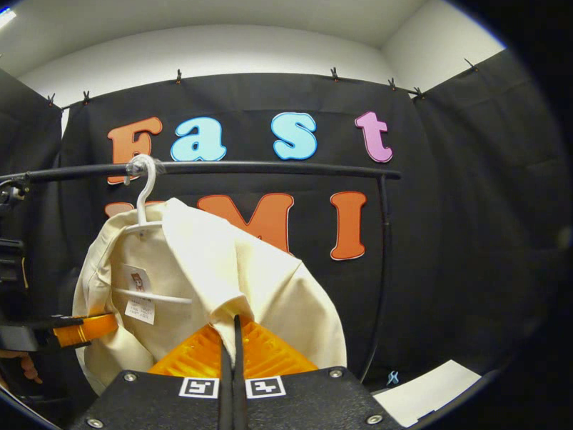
Input: distance camera the black rail at [269, 168]
A) 133 mm
B) 85 mm
C) 208 mm
D) 325 mm
Output: D
Input: How far back from the lens is the cream shirt at [205, 286]?
A) 139 mm
B) 81 mm
C) 48 mm
D) 28 mm
Output: A
Input: What's the depth of the point at [324, 183] in this frame?
A) 974 mm
B) 1813 mm
C) 523 mm
Output: A
Input: Report the depth value at the point at [122, 131].
A) 410 mm
B) 843 mm
C) 97 mm
D) 199 mm
Output: B
Input: What's the camera depth reading for the point at [402, 280]?
A) 1761 mm
B) 1033 mm
Output: B
Input: Of the point at [69, 299] and the point at [405, 276], which lies nearer to the camera?
A) the point at [69, 299]
B) the point at [405, 276]
Output: A
